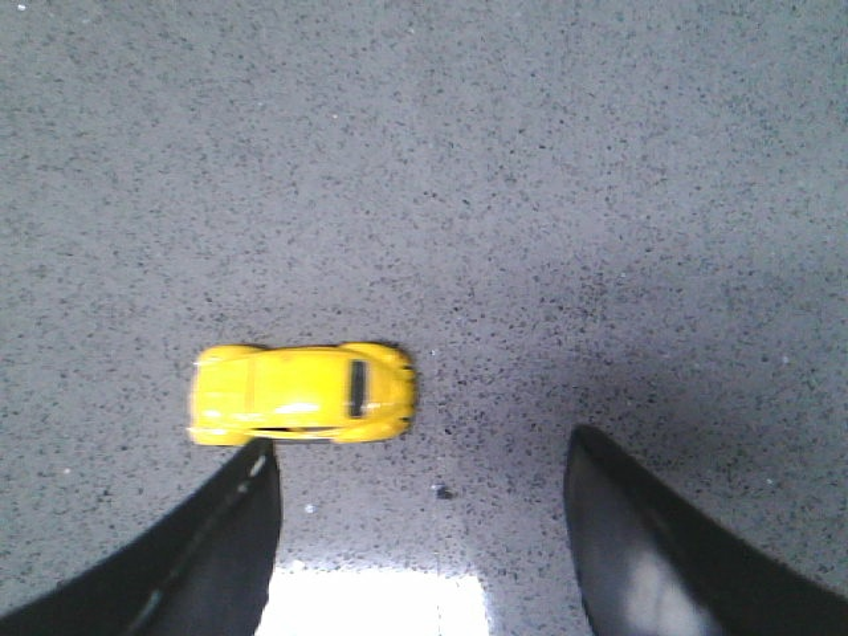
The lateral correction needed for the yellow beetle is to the left.
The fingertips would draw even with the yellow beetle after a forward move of 157 mm.
